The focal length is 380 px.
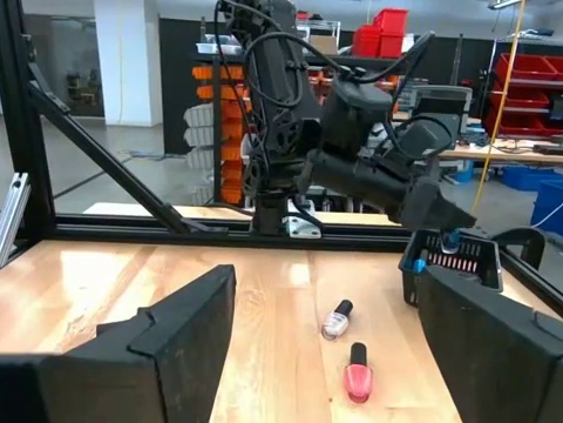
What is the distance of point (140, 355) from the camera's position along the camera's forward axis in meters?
0.06

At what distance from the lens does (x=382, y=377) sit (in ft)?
1.15

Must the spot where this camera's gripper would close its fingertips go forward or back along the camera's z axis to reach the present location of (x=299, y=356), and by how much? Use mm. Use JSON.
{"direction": "forward", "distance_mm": 264}

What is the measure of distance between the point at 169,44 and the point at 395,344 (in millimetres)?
4565

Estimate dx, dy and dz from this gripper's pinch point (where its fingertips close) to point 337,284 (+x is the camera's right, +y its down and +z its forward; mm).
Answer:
(62, 79, 397)

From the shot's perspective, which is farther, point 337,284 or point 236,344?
point 337,284

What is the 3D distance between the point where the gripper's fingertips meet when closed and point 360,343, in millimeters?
292

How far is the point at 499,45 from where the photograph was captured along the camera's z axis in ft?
14.43

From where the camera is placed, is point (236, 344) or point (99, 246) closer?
point (236, 344)

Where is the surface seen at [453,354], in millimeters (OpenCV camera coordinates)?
(39, 32, 85)

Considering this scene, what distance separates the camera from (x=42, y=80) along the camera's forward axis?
535 millimetres

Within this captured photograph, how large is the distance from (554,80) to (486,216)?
1597mm

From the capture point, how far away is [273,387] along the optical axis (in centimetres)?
33.4

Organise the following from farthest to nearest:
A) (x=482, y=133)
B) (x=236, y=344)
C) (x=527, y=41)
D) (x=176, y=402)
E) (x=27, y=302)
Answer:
1. (x=527, y=41)
2. (x=482, y=133)
3. (x=27, y=302)
4. (x=236, y=344)
5. (x=176, y=402)

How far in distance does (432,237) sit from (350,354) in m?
0.26

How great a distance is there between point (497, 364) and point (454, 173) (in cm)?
407.9

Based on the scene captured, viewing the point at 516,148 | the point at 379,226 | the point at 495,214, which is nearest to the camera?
the point at 379,226

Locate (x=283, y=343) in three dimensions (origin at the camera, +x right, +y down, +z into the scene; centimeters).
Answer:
(0.2, 13.6, 39.1)

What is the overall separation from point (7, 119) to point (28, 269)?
214mm

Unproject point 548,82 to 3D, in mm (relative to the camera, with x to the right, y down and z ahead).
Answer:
(2545, -1225, 3548)

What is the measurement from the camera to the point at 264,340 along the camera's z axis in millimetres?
394

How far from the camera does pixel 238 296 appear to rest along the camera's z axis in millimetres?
469

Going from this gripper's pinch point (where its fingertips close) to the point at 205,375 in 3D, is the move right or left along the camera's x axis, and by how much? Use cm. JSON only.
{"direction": "left", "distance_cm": 2.9}

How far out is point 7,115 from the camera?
53.5 cm

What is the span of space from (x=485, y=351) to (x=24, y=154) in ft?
2.12

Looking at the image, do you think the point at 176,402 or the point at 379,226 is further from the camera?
the point at 379,226

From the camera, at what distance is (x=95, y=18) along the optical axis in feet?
14.61
